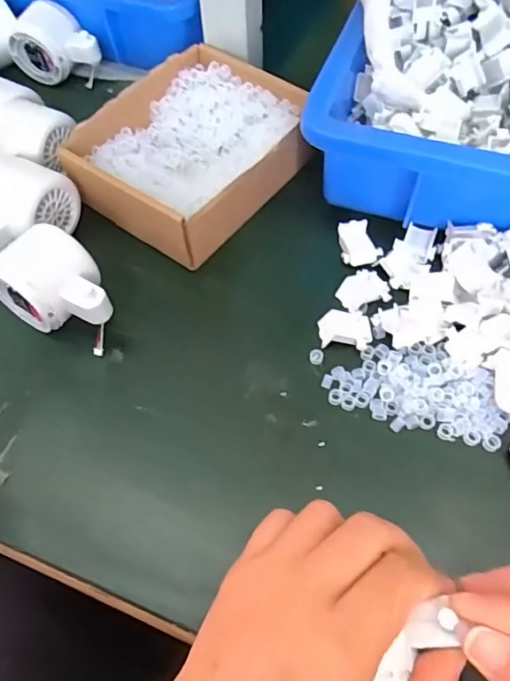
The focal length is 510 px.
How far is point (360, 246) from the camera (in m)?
0.371
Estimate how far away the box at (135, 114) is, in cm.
40.8
